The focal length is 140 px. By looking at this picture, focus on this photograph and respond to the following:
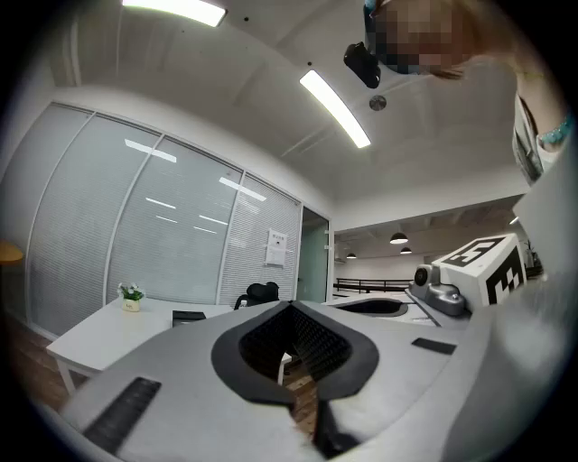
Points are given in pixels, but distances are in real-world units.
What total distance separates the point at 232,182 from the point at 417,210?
3.017 metres

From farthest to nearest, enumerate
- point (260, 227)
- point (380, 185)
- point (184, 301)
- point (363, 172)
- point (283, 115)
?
point (363, 172)
point (380, 185)
point (283, 115)
point (260, 227)
point (184, 301)

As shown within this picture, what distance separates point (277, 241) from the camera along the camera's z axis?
1.957 m

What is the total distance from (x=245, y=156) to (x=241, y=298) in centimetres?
188.6

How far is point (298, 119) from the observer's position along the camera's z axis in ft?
6.865

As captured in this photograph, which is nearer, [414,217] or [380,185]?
[414,217]

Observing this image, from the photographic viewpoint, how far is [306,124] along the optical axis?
217.4 centimetres

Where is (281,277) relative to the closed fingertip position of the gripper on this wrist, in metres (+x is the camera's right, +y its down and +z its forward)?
(-0.140, 0.611, 1.801)

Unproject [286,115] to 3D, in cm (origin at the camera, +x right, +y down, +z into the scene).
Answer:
(-6.8, -210.4, 203.9)

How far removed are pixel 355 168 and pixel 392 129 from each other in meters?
1.299

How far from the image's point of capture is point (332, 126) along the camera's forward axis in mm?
2132

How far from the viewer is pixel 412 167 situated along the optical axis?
2.115 metres

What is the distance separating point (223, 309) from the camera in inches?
44.77

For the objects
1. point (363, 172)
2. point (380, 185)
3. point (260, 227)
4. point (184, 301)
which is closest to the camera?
point (184, 301)

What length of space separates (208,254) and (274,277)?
91.6 centimetres

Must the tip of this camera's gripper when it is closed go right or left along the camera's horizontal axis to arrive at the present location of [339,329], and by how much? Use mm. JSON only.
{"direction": "right", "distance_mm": 19}

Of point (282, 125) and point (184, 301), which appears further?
point (282, 125)

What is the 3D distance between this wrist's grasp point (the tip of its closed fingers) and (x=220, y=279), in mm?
1513

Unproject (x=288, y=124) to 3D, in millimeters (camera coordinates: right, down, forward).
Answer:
(-37, -2041, 2192)

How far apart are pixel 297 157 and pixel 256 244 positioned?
203.5 centimetres

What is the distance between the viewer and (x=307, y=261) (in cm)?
302.0

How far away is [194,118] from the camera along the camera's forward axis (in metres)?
1.318

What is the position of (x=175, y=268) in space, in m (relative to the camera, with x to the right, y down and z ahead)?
(-1.117, 0.359, 1.077)

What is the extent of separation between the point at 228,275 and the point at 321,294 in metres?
1.975

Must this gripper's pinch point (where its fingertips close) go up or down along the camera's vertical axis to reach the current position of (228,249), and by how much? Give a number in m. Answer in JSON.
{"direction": "down", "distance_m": 0.152}

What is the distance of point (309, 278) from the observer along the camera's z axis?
287.4 centimetres

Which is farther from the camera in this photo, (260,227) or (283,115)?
(283,115)
